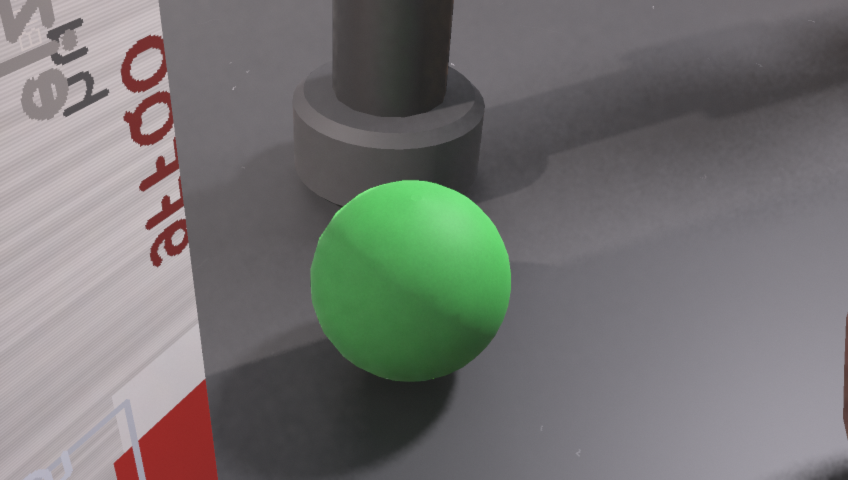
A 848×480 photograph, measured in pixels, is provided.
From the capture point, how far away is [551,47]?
0.451 metres

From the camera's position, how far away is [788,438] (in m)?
0.251

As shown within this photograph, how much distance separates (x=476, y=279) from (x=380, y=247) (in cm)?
2.6

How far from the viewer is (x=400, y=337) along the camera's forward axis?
22.7 cm

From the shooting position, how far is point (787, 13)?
508 millimetres

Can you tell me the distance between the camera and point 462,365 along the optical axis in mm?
244

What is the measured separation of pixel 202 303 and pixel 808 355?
19.2 centimetres

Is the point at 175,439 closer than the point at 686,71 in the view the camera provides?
Yes

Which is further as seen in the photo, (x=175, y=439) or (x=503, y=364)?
(x=503, y=364)

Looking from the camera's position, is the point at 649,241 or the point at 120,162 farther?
the point at 649,241

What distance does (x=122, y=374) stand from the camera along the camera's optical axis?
168 mm

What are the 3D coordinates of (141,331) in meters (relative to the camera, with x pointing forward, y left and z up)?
(0.169, 0.054, -0.017)

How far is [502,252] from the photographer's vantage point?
24.2cm

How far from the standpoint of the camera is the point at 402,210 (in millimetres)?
231

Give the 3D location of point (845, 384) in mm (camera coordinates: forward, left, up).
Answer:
(188, -89, -31)

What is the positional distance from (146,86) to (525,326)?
0.164 m

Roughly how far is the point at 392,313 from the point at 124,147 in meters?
0.094
